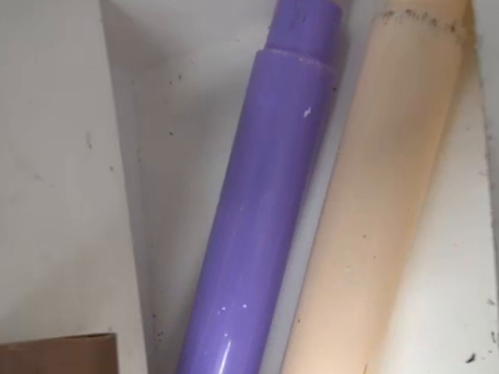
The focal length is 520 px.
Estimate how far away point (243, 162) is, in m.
0.196
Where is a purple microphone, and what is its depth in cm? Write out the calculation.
Location: (293, 78)
Opposite edges: (198, 285), (274, 304)
Size in pixels = √((274 - 198)² + (304 - 285)²) = 78 px
Physical size ≈ 3.1 cm
Distance from the camera = focal length × physical size / size in pixels = 520 × 3.1 / 78 = 20.7 cm
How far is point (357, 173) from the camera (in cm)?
17.5
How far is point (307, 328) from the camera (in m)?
0.182
